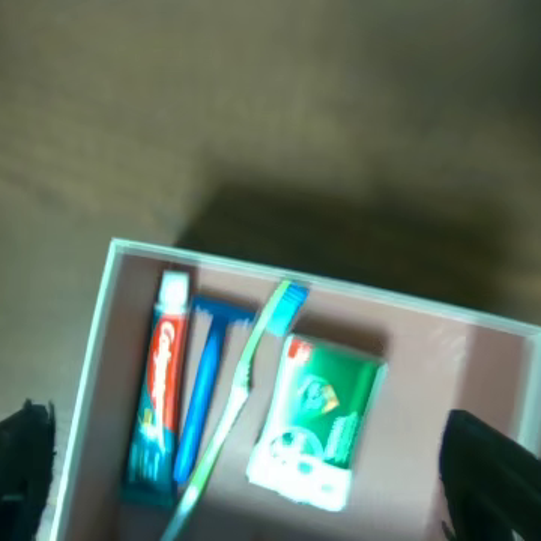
### Where should a highlight box go to cover the container located at (471,359), left or right?
Right

### For an arm entering from the left edge of the camera's view, which of the red-and-white toothpaste tube or the green soap packet located at (328,376) is first in line?
The red-and-white toothpaste tube

### From the camera's view, would pushing the red-and-white toothpaste tube on its right side make it slide toward the green soap packet located at (328,376)?
No

